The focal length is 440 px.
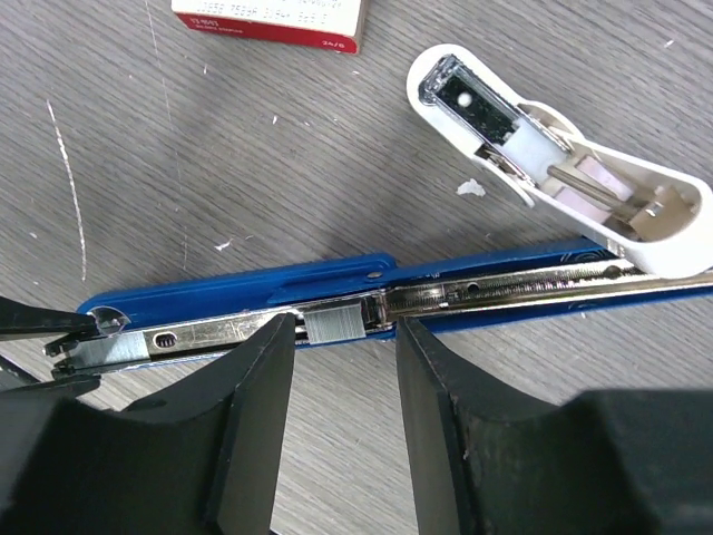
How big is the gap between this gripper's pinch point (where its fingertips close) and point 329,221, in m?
0.051

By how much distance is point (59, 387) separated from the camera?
0.536ft

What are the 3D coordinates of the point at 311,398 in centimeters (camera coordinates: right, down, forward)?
(-1.8, 5.8, 20.0)

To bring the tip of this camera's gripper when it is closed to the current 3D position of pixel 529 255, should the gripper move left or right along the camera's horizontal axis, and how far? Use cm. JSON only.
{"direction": "right", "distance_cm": 5.8}

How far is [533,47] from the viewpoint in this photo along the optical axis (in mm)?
158

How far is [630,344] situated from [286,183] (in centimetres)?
15.5

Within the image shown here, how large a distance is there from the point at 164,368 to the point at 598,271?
0.187 m

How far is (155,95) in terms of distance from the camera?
0.180m

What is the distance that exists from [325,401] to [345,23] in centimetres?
15.3

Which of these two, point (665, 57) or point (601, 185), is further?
point (665, 57)

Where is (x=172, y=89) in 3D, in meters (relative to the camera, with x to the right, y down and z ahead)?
(-0.074, -0.075, 0.179)

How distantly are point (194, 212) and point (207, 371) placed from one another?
11.3cm

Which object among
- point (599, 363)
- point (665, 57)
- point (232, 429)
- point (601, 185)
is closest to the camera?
point (232, 429)

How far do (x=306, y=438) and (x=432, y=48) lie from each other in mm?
173

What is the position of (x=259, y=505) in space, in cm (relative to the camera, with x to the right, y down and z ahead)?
(-1.9, 4.9, 9.2)

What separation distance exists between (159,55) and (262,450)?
162 millimetres

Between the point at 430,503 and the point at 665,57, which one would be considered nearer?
the point at 430,503

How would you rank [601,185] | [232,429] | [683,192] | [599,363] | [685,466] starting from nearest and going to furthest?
[685,466], [232,429], [683,192], [601,185], [599,363]

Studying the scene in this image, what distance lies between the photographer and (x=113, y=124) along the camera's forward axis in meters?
0.186

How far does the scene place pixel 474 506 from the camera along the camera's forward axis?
2.55 inches

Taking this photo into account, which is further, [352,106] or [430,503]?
[352,106]

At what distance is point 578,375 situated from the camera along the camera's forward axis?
181 mm

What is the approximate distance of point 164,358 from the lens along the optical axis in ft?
0.559

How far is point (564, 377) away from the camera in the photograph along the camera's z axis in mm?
182

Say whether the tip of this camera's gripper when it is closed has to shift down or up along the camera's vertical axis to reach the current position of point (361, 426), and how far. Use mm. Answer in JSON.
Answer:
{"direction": "down", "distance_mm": 53}

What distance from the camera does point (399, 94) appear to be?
0.550 feet

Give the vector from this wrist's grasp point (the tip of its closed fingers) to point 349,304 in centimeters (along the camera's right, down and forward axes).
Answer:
(0.2, -0.7, 0.2)
